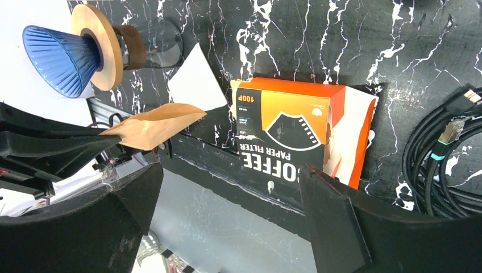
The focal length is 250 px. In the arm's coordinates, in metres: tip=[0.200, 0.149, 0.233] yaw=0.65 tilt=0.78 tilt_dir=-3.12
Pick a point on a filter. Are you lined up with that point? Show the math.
Filter: pixel (64, 55)
Spot straight below the gripper: (327, 103)
Offset right in the image ≈ -0.274 m
Offset up in the image ≈ 0.045 m
Image right, in the arm's axes = (cos(yaw), sin(yaw)) = (cos(0.65), sin(0.65)) = (0.796, 0.605)
Image up, in the arm's axes = (-sin(yaw), cos(yaw)) = (-0.605, 0.796)
Move = offset right * image right + offset up * image up = -0.274 * (0.796, 0.605) + 0.045 * (-0.605, 0.796) = (-0.245, -0.130) m
New position = tip + move = (0.200, 0.149) + (-0.245, -0.130) = (-0.045, 0.019) m
Length of the move = sqrt((-0.245)^2 + (-0.130)^2) = 0.277 m
Lined up (within 0.02 m)? 0.277 >= 0.02, so no
